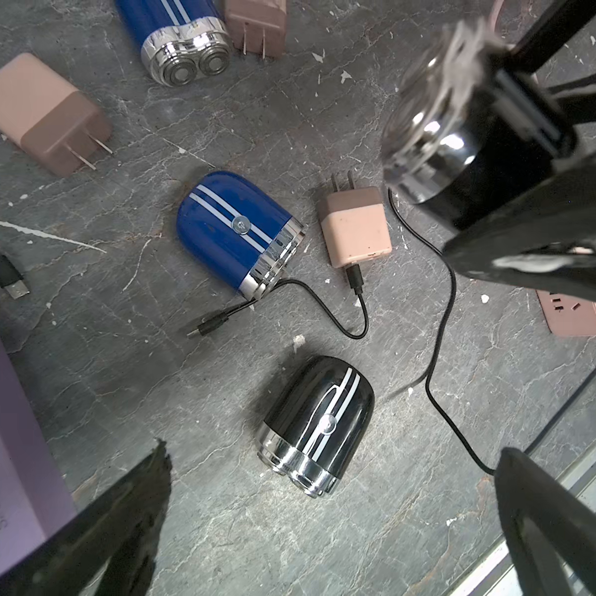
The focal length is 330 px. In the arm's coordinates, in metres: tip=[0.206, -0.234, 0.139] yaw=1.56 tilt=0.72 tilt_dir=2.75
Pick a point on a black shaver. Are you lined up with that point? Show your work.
Black shaver: pixel (316, 420)
Spot straight below the gripper: (280, 416)
Error right in the image ≈ 0.020 m
Error up in the image ≈ -0.003 m
Image right, in the arm's axes = (cos(yaw), sin(yaw)) = (cos(1.56), sin(1.56)) = (0.011, 1.000)
Image up, in the arm's axes = (-sin(yaw), cos(yaw)) = (-1.000, 0.011)
Move = error right × image right + error up × image up = 0.020 × (0.011, 1.000) + (-0.003) × (-1.000, 0.011) = (0.003, 0.020) m
Goal = tip + move = (0.206, -0.234) + (0.003, 0.020) = (0.209, -0.214) m
Distance to move = √(0.003² + 0.020²) = 0.02022 m
Lined up (within 0.02 m)? 0.02022 ≥ 0.02, so no
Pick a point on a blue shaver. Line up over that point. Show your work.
Blue shaver: pixel (177, 30)
Spot straight below the gripper: (280, 416)
Error right in the image ≈ -0.067 m
Error up in the image ≈ 0.208 m
Image right, in the arm's axes = (cos(yaw), sin(yaw)) = (cos(1.56), sin(1.56)) = (0.011, 1.000)
Image up, in the arm's axes = (-sin(yaw), cos(yaw)) = (-1.000, 0.011)
Move = error right × image right + error up × image up = -0.067 × (0.011, 1.000) + 0.208 × (-1.000, 0.011) = (-0.209, -0.065) m
Goal = tip + move = (0.206, -0.234) + (-0.209, -0.065) = (-0.003, -0.299) m
Distance to move = √((-0.209)² + (-0.065)²) = 0.219 m
Lined up to begin with (within 0.02 m)? 0.219 ≥ 0.02, so no
